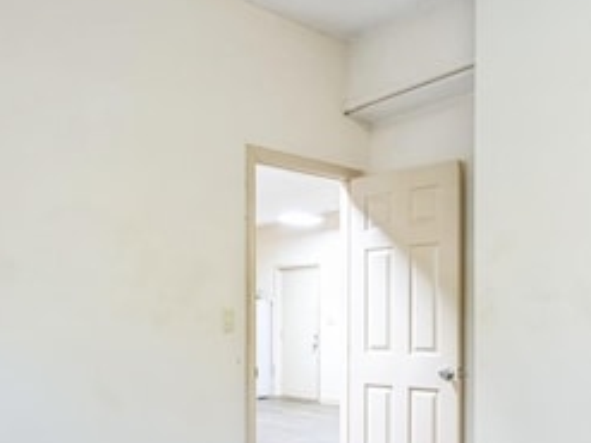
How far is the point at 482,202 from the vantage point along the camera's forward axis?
294 cm

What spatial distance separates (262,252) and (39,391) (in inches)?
309

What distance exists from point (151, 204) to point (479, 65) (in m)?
1.65

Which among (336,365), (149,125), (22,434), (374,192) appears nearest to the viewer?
(22,434)

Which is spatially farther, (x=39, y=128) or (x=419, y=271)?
(x=419, y=271)

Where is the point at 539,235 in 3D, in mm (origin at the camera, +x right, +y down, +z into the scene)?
(1047, 74, 2686)

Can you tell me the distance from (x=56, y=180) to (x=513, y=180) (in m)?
1.97

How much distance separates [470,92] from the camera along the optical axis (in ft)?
11.6

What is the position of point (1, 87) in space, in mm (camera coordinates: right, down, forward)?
(-1161, -498, 2776)

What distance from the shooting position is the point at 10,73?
281 centimetres

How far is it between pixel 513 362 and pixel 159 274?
1.69m

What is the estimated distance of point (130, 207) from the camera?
9.99 ft

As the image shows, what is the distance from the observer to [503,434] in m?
2.66

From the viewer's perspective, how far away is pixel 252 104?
3.57 metres

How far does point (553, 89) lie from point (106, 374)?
7.54 feet

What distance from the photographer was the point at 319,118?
152 inches

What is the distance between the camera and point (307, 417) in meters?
7.73

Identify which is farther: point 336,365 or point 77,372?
point 336,365

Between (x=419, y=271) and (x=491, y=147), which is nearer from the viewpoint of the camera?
(x=491, y=147)

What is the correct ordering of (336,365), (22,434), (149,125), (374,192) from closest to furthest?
(22,434) → (149,125) → (374,192) → (336,365)

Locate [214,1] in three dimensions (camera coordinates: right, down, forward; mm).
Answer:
(-390, -1058, 3494)

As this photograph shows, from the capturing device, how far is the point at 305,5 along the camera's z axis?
3.66 metres

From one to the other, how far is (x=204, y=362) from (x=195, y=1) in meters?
1.78
